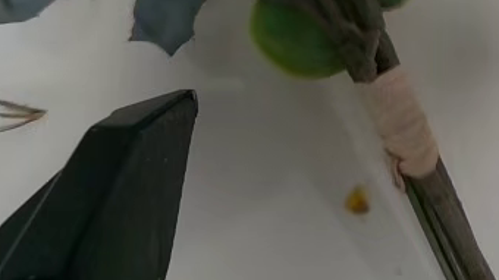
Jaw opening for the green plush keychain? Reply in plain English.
I'd need a view that shows the green plush keychain, and this one doesn't.
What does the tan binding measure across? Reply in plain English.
My estimate is 12 mm.
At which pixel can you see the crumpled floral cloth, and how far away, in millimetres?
I can't answer that: there isn't a crumpled floral cloth in the photo.
